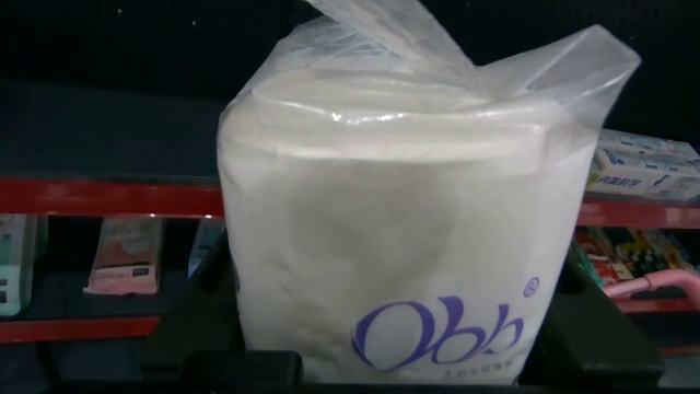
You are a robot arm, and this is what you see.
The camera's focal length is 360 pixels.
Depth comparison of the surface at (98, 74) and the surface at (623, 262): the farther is the surface at (623, 262).
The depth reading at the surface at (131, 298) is 67 centimeters.
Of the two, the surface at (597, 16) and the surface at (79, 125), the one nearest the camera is the surface at (79, 125).
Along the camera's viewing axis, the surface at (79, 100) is 41 centimeters out.
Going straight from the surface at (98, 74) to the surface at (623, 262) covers 125 centimeters.
